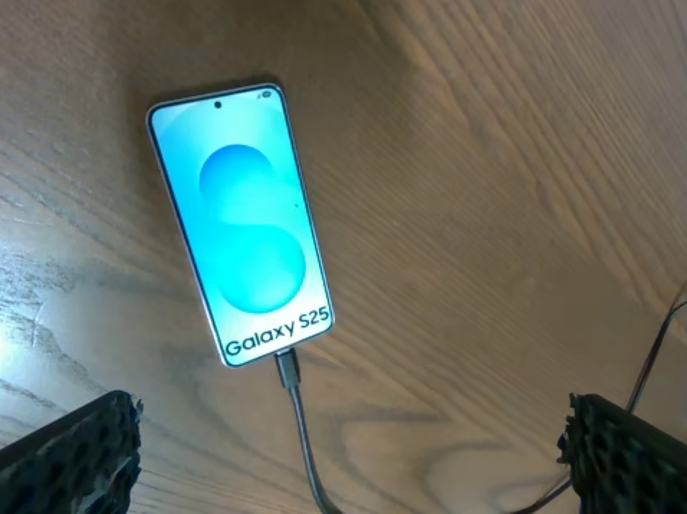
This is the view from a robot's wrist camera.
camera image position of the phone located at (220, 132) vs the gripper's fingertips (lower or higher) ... higher
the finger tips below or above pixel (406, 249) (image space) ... below
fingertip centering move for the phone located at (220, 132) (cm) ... left by 6.5, up by 2.5
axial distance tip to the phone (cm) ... 16.7
